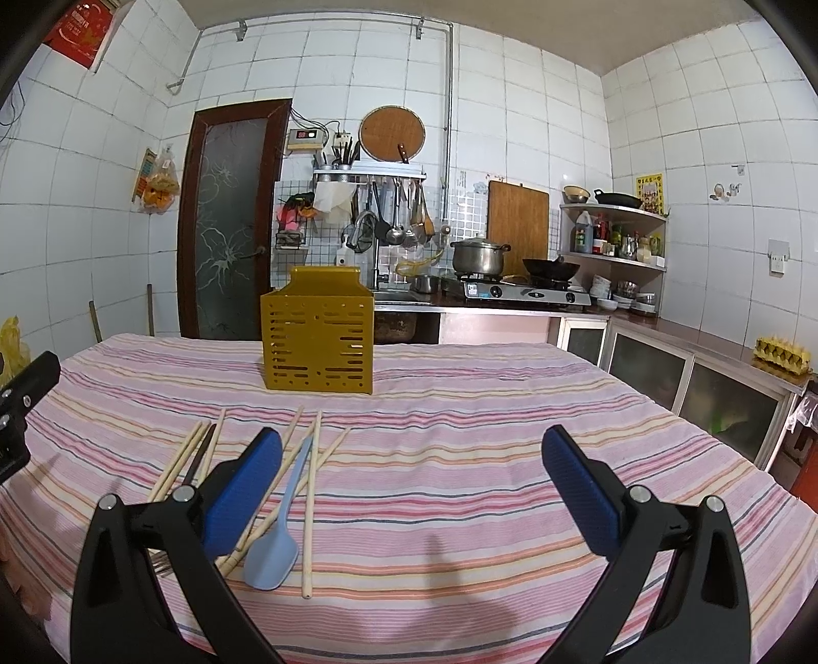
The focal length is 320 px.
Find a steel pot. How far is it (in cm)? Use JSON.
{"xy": [475, 254], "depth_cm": 137.9}
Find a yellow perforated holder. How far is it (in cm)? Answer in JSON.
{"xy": [319, 321], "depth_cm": 39.5}
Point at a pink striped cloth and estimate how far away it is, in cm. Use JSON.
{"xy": [450, 549], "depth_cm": 17.3}
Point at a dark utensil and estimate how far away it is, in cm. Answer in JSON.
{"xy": [606, 199], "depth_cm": 154.3}
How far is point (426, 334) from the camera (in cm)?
130.9
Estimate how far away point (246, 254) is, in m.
1.57
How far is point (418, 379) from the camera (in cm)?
46.6
